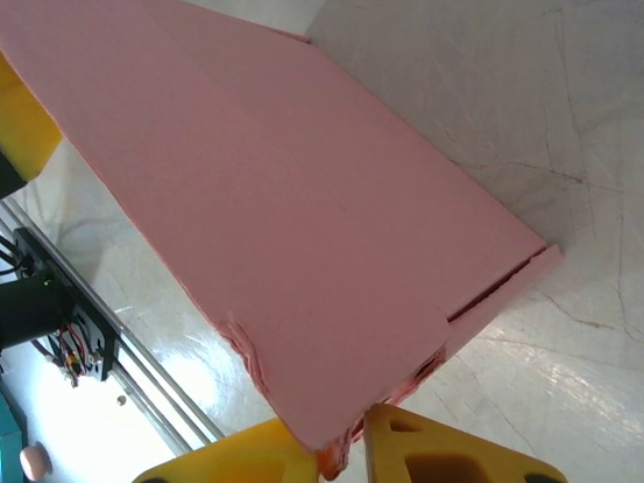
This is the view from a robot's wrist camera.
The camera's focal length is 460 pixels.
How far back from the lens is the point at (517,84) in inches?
Looks like 6.6 inches.
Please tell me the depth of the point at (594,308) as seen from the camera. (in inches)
Roughly 6.5 inches.
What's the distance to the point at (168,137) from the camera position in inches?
Roughly 4.1 inches.
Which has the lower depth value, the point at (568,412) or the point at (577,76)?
It looks like the point at (577,76) is nearer.
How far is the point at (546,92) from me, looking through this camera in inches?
6.4 inches.
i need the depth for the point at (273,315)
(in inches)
The point at (273,315) sits about 3.3 inches away.
